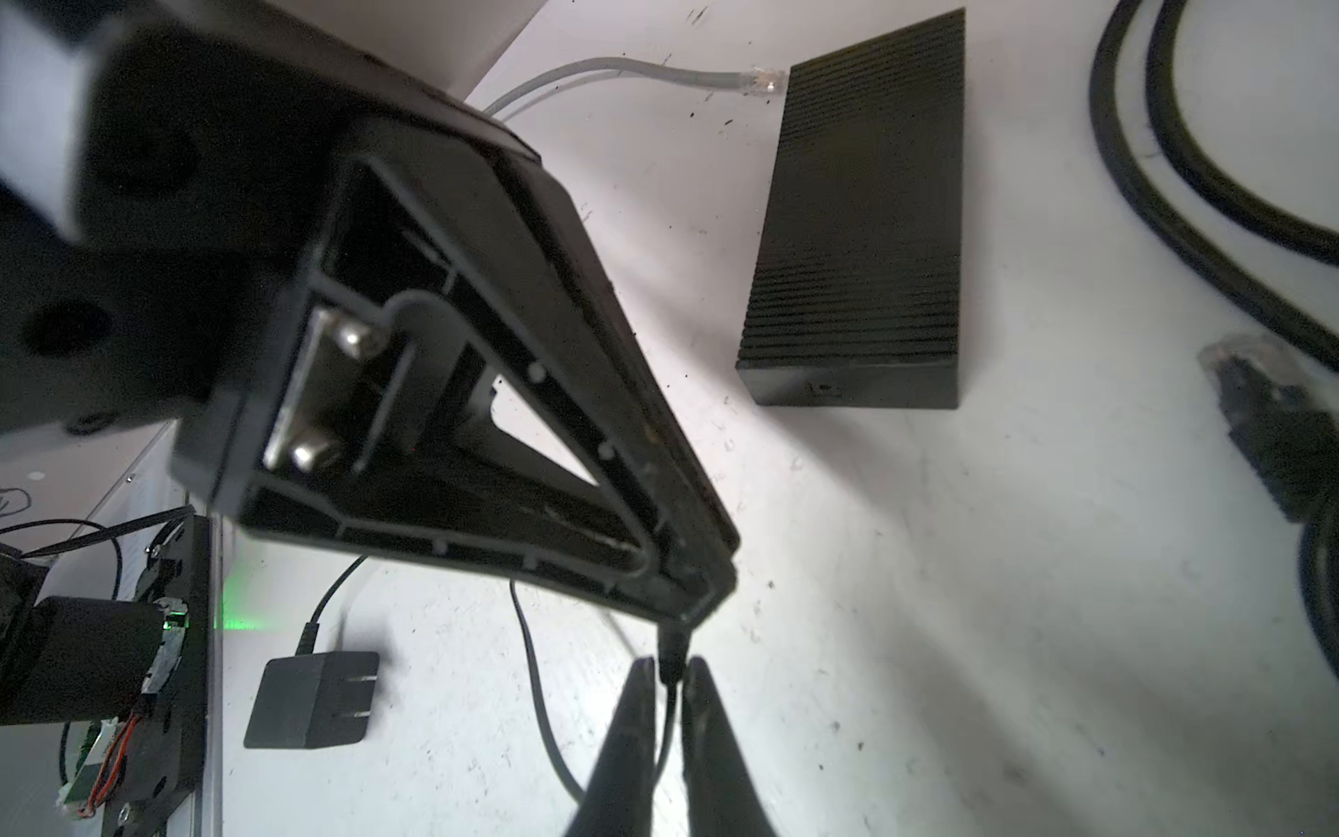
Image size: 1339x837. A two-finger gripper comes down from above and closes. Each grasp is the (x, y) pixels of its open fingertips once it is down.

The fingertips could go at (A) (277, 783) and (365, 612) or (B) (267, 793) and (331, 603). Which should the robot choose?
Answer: A

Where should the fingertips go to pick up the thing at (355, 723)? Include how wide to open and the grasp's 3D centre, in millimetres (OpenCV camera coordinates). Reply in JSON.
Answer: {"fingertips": [[299, 805], [356, 603]], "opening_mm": 78, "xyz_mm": [-162, 127, 224]}

